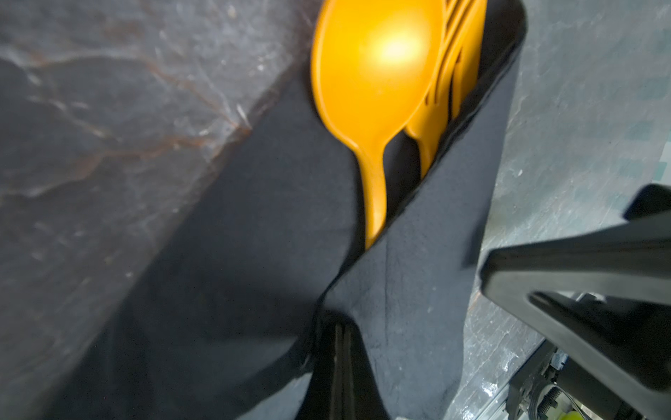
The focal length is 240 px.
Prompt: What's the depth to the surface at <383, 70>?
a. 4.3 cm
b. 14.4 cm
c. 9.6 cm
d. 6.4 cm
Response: d

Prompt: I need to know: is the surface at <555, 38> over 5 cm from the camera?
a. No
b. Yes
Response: b

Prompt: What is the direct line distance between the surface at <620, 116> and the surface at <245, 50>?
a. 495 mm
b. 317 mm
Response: b

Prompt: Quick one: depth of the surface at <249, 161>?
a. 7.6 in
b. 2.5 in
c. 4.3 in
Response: b

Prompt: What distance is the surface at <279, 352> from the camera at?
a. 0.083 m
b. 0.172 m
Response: a

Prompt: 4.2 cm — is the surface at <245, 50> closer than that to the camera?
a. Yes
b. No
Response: b

